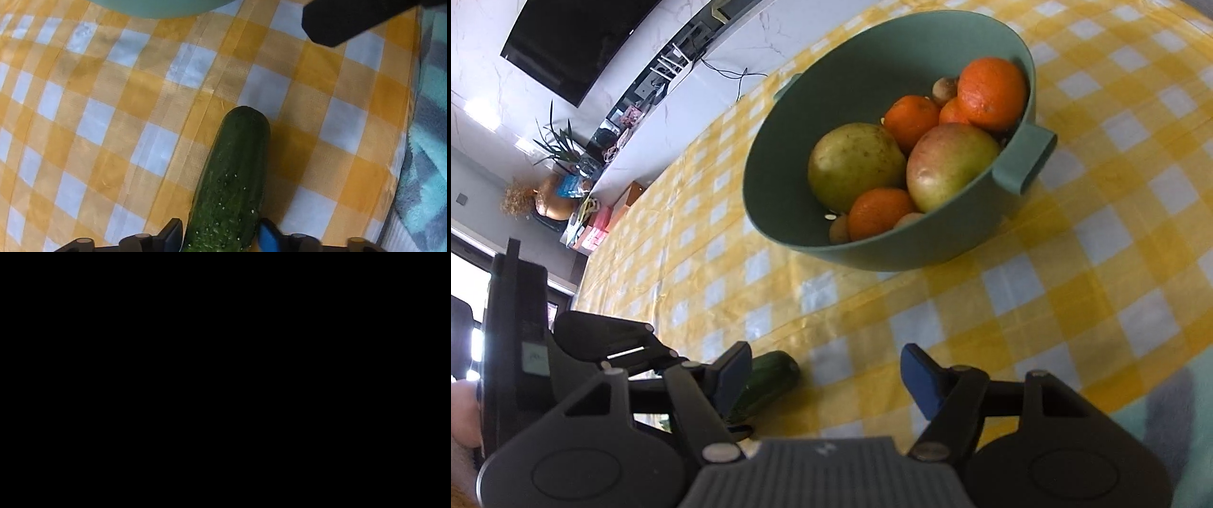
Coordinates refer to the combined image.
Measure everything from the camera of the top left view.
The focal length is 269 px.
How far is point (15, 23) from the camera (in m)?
0.224
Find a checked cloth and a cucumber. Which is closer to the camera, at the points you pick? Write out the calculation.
Checked cloth: at (74, 121), depth ≈ 19.4 cm
Cucumber: at (229, 204), depth ≈ 13.1 cm
Comparison: 13.1 < 19.4
Answer: cucumber
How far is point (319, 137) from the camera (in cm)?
16.4
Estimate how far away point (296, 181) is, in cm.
16.5
